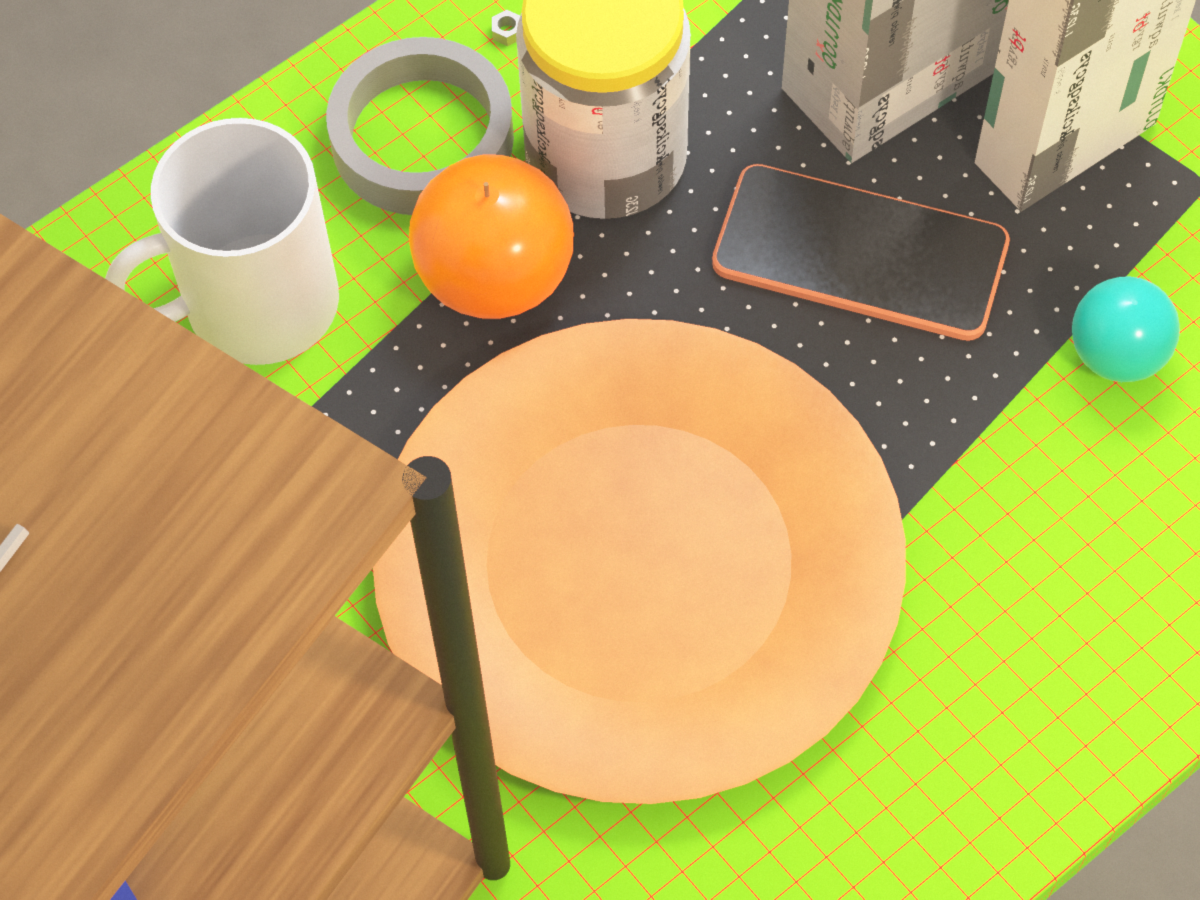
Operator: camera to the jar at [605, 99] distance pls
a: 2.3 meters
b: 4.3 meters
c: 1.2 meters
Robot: c
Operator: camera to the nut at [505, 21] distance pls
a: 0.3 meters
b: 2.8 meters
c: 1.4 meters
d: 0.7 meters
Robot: c
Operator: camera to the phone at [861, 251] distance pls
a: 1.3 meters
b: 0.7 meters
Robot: a
